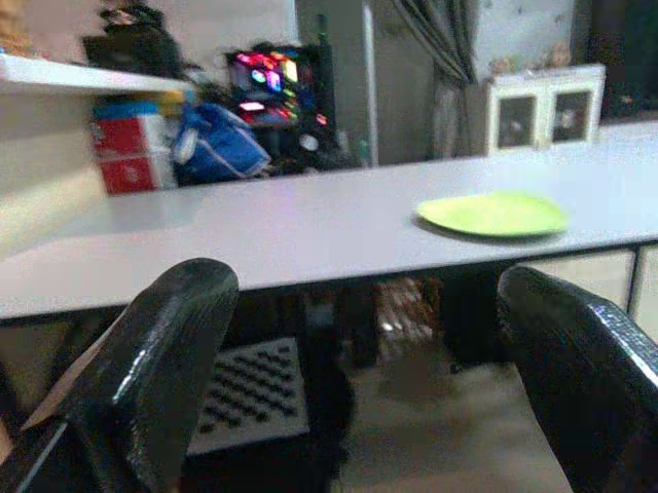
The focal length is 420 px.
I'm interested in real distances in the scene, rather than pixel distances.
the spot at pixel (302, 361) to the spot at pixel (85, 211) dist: 0.643 m
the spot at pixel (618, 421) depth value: 0.063 m
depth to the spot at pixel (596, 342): 0.068 m
